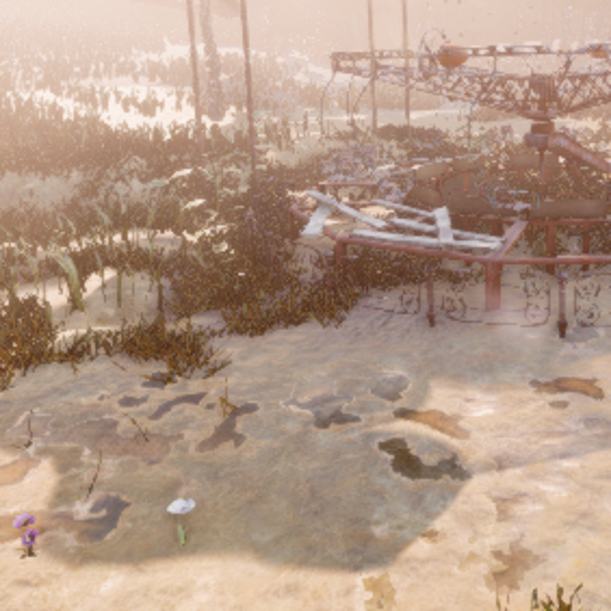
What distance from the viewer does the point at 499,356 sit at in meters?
9.58

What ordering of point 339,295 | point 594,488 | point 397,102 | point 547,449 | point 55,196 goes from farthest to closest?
1. point 397,102
2. point 55,196
3. point 339,295
4. point 547,449
5. point 594,488

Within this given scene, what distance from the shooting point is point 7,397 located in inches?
394

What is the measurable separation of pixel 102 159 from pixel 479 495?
1948 centimetres

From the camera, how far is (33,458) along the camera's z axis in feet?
28.1

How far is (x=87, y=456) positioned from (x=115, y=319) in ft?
16.8

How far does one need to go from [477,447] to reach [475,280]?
6.50 metres

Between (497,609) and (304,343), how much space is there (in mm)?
5629

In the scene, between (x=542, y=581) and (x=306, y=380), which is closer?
(x=542, y=581)

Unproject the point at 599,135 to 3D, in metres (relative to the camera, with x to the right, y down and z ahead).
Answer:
(12.38, -7.05, 26.95)

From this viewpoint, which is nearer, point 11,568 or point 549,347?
point 11,568

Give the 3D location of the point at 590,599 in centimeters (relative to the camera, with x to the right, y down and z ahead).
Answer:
(214, 214, 536)

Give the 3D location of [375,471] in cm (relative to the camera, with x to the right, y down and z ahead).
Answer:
(77, 159, 741)

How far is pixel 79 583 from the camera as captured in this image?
6546 millimetres

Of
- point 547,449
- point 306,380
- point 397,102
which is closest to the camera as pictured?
point 547,449

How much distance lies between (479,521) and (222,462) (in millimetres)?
2796

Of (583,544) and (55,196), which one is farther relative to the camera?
(55,196)

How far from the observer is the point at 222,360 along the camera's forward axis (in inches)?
408

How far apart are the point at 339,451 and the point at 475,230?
8.72m

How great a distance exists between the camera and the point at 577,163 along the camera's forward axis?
1759 cm

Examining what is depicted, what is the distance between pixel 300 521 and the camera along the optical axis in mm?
6861

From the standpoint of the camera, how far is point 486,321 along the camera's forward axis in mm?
10709

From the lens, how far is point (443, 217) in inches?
517
